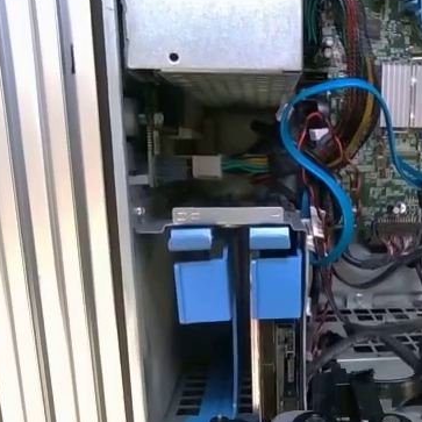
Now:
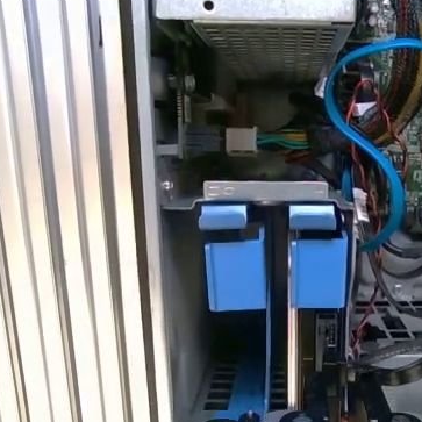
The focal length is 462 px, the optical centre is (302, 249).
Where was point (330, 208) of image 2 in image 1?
[285, 230]
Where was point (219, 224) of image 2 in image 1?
[186, 246]
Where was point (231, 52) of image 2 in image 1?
[196, 89]
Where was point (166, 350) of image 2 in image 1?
[140, 360]
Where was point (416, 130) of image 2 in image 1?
[371, 151]
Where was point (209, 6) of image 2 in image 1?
[174, 57]
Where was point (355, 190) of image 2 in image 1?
[312, 208]
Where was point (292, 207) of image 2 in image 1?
[251, 229]
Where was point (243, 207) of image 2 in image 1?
[208, 230]
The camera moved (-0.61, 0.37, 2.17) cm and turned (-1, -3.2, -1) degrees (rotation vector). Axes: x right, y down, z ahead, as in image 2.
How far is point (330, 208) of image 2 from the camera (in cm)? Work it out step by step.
Match in image 1: (285, 230)
Lens distortion: small
With the camera's turn undone = (285, 230) rotated by (1, 3.2, 1) degrees = (311, 222)
Parallax in x = 311 - 330 = -19 px
Pixels from centre = 311 - 302 = 9 px
Depth = (focal length · move right - pixels from centre · move ahead) / parallax = (462 · (-0.61) - 9 · 2.17) / (-19) = (-281.82 - 19.53) / (-19) = -301.35 / (-19) = 15.9 cm
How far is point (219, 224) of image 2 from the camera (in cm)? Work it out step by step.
Match in image 1: (186, 246)
Lens distortion: small
With the camera's turn undone = (186, 246) rotated by (1, 3.2, 1) degrees = (213, 236)
Parallax in y = 236 - 224 = 12 px
Pixels from centre = 236 - 249 = -13 px
Depth = (focal length · move down - pixels from centre · move ahead) / parallax = (462 · 0.37 - (-13) · 2.17) / 12 = (170.94 - (-28.21)) / 12 = 199.15 / 12 = 16.6 cm
